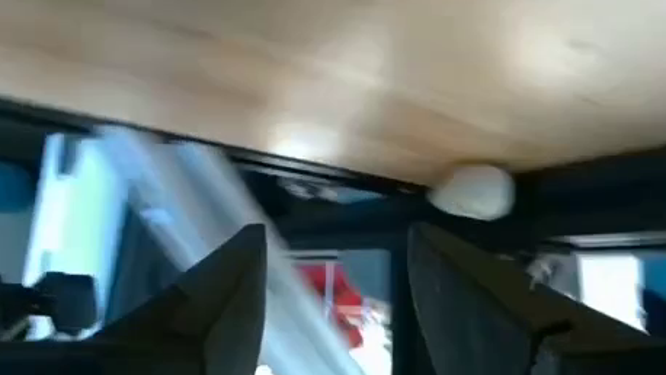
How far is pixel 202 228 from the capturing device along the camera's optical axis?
0.12m

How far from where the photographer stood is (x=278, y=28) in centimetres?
6.7

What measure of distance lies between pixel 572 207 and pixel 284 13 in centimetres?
10.3

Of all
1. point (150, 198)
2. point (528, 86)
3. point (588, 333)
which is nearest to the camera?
point (588, 333)

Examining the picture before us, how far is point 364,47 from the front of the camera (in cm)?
7.2

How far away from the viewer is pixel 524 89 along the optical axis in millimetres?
87

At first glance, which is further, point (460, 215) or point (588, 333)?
point (460, 215)

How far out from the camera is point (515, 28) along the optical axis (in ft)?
0.22

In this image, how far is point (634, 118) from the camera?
10.0cm

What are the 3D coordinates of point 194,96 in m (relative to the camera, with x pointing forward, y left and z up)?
(0.093, 0.028, 0.019)

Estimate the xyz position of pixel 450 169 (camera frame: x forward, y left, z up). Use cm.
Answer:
(14.6, -3.5, 0.6)

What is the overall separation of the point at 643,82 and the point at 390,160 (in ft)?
0.22

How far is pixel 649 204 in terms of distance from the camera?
4.66 inches

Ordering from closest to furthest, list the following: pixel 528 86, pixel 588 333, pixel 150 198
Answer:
1. pixel 588 333
2. pixel 528 86
3. pixel 150 198

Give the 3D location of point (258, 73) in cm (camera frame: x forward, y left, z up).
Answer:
(8.2, 1.3, 2.0)

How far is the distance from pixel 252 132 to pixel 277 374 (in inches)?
2.76

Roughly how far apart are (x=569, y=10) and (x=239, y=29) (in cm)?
4.5

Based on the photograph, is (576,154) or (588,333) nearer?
(588,333)

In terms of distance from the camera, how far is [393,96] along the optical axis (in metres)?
0.09

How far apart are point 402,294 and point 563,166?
0.07m

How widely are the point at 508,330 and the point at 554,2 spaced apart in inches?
1.73

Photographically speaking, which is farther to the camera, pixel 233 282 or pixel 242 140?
pixel 242 140

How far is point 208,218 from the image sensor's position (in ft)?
0.40
